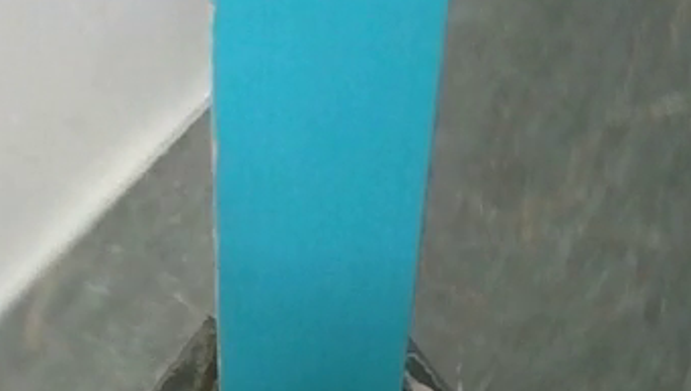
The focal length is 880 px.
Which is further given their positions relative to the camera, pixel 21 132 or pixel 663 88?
pixel 21 132

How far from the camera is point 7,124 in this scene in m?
0.698

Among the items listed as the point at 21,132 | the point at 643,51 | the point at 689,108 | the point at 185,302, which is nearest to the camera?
the point at 689,108

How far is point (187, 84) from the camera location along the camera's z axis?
764 mm

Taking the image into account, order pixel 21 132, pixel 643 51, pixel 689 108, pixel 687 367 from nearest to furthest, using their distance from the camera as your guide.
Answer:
pixel 687 367 → pixel 689 108 → pixel 643 51 → pixel 21 132

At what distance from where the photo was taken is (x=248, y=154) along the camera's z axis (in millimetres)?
82

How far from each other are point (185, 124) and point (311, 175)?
67.6 centimetres

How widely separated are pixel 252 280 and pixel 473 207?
477 mm

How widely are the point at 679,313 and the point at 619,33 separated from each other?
0.195 metres

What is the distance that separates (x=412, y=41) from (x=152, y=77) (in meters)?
0.696

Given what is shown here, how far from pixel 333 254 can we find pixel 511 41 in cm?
54.2

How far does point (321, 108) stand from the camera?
3.15 inches

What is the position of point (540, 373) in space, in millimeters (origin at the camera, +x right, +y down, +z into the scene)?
(106, 99, 482)

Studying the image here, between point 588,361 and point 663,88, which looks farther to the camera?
point 663,88

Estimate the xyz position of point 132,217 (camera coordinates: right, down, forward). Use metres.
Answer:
(-0.178, 0.019, 0.722)

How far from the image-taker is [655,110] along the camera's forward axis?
1.725 feet

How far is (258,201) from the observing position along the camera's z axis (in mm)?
85

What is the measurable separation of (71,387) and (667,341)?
0.437m

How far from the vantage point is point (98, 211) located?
2.460 ft

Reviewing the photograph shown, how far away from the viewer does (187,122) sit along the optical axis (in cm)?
74.4

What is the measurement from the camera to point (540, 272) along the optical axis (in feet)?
1.679

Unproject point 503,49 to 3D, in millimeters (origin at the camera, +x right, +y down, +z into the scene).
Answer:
(107, -99, 607)
